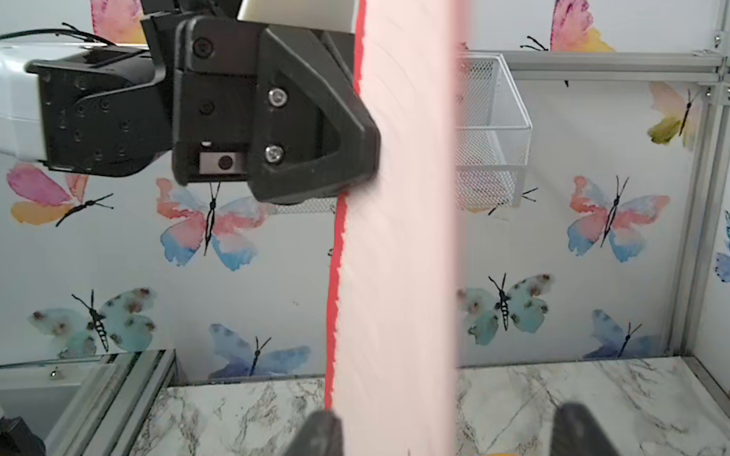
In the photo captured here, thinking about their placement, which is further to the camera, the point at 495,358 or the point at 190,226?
the point at 495,358

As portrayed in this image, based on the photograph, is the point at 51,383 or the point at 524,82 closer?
the point at 524,82

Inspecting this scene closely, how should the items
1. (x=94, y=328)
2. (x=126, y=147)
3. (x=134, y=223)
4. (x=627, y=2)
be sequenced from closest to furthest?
(x=126, y=147)
(x=627, y=2)
(x=134, y=223)
(x=94, y=328)

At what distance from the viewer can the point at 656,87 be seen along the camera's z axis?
2.141ft

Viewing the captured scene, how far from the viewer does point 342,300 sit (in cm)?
19.3

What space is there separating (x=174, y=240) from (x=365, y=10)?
639mm

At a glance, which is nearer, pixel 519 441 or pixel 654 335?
pixel 519 441

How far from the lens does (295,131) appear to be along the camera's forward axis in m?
0.20

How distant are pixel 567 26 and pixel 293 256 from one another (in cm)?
46.1

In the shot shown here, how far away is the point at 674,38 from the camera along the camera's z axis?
24.57 inches

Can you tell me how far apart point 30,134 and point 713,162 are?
0.73 m

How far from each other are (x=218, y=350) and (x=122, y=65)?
0.58m

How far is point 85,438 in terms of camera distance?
0.69 metres

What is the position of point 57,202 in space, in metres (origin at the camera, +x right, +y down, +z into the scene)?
(-0.370, -0.036, 0.717)

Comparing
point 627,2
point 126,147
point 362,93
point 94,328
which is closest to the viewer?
point 362,93

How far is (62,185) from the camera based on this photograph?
0.71m

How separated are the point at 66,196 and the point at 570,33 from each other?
2.152 feet

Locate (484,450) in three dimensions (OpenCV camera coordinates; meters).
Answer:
(0.140, 0.229, 0.639)

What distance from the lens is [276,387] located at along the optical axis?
0.74 metres

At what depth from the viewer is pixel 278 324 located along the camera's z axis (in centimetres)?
80.2

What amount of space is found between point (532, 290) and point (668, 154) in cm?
26.4

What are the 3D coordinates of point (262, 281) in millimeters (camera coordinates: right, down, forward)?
(-132, 61, 776)

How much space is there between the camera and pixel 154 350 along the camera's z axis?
0.81 metres
